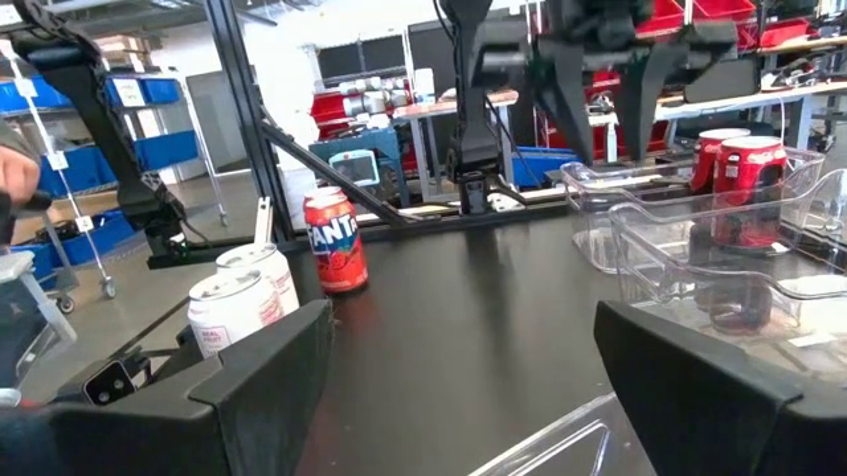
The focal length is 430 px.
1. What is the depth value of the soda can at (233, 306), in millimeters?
Looks like 315 millimeters.
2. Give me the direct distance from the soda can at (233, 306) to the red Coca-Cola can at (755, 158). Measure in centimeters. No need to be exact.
Straight line: 53 centimeters.
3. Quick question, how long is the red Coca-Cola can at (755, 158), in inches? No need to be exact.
My estimate is 5 inches.
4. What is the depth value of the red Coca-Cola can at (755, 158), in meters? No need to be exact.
Approximately 0.45 meters.
